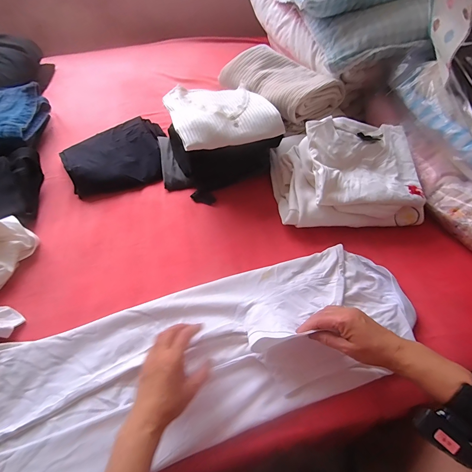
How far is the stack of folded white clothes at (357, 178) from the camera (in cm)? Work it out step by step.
Opposite edges: (270, 172), (416, 172)
Actual size ~ 33.3 cm
Size in the image = 416 - 270 = 146 px
Focal length ~ 290 px
Distance = focal length * actual size / size in the image = 290 * 33.3 / 146 = 66.1 cm
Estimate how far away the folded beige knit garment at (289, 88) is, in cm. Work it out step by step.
Opposite edges: (229, 61), (334, 111)
Actual size ~ 30.9 cm
Size in the image = sqrt((334 - 229)**2 + (111 - 61)**2) = 116 px
Distance = focal length * actual size / size in the image = 290 * 30.9 / 116 = 77.2 cm
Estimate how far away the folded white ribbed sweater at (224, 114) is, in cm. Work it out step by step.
Opposite edges: (171, 119), (280, 114)
Actual size ~ 24.4 cm
Size in the image = sqrt((280 - 171)**2 + (119 - 114)**2) = 109 px
Distance = focal length * actual size / size in the image = 290 * 24.4 / 109 = 64.9 cm
